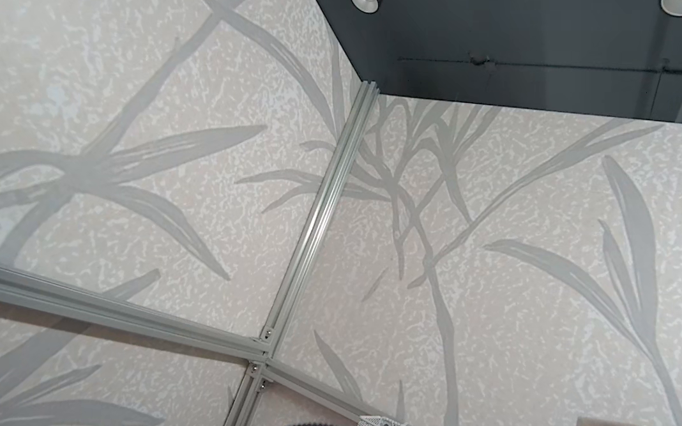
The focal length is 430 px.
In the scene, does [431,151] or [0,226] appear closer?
[0,226]

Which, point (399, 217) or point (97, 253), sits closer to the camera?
point (97, 253)

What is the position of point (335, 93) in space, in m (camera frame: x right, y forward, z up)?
(-0.007, 0.876, 0.218)

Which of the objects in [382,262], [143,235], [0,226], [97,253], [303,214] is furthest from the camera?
[303,214]

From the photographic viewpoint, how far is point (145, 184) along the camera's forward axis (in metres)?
0.579

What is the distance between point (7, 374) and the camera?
0.481 meters

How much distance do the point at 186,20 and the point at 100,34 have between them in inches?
4.54

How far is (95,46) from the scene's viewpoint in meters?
0.503

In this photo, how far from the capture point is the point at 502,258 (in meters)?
0.705

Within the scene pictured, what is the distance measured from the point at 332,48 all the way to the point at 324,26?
4.1 cm

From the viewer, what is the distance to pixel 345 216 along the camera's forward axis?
2.860 feet

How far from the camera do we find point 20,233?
47.1 cm

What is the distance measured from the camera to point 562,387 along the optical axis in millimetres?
595

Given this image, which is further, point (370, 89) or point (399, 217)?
point (370, 89)

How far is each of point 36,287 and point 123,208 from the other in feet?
0.451

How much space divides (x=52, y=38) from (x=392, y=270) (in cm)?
56.6

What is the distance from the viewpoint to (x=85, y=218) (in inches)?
20.64

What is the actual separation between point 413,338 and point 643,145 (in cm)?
47.4

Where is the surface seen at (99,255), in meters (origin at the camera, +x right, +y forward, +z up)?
(-0.294, 0.543, -0.051)

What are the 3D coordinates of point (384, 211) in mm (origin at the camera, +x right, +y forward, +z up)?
(88, 839, 0)

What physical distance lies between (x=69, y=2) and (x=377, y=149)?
0.559 metres

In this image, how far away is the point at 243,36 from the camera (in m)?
0.665

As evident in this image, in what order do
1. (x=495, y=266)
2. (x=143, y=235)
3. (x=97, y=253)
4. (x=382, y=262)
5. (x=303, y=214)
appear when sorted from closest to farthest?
(x=97, y=253) → (x=143, y=235) → (x=495, y=266) → (x=382, y=262) → (x=303, y=214)
